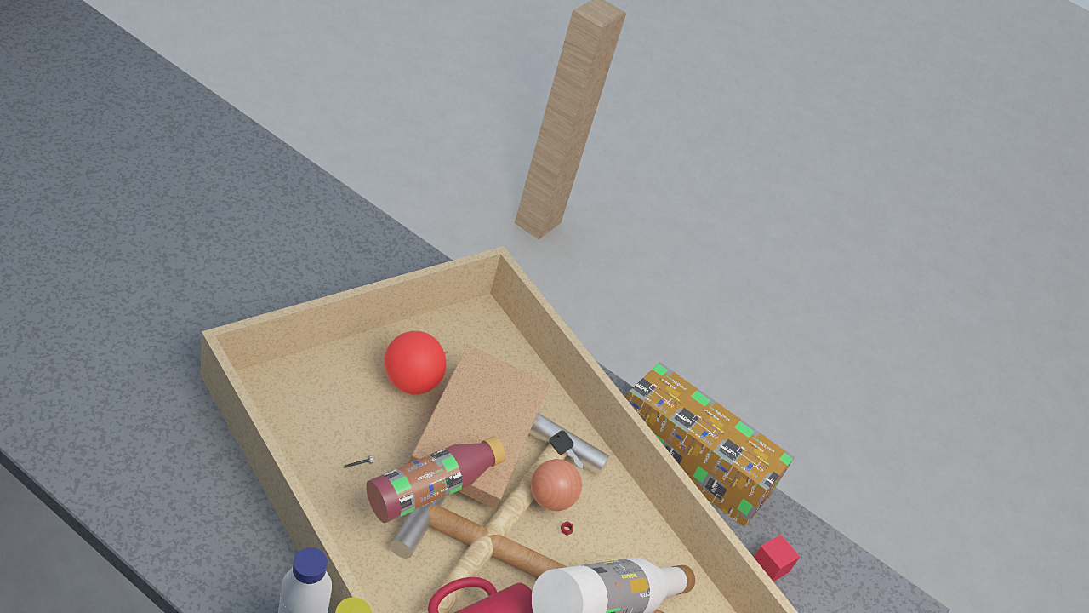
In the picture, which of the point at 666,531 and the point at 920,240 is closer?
the point at 666,531

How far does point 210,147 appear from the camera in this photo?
1.60 meters

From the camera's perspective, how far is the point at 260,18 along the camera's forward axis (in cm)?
348.3

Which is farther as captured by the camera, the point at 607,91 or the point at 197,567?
the point at 607,91

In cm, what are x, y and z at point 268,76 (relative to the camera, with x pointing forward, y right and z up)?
(329.3, -78.8, 65.7)

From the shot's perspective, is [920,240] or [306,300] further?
[920,240]

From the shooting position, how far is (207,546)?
117.4cm

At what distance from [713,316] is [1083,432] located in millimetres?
1014

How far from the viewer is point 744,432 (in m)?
1.34

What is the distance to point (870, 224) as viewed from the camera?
344.5 centimetres

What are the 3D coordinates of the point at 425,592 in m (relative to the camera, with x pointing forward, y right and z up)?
(1.190, -0.122, -0.294)

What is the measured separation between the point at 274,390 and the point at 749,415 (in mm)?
1673

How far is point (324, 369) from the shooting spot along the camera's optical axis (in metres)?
1.36

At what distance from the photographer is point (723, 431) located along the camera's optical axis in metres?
1.34

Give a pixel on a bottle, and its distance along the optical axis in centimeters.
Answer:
(306, 584), 103.7 centimeters

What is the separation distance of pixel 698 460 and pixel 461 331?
341 millimetres

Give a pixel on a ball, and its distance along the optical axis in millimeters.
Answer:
(556, 484), 1241 millimeters

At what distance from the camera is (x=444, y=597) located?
3.791 ft

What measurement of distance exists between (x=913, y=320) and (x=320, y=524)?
2.39 metres
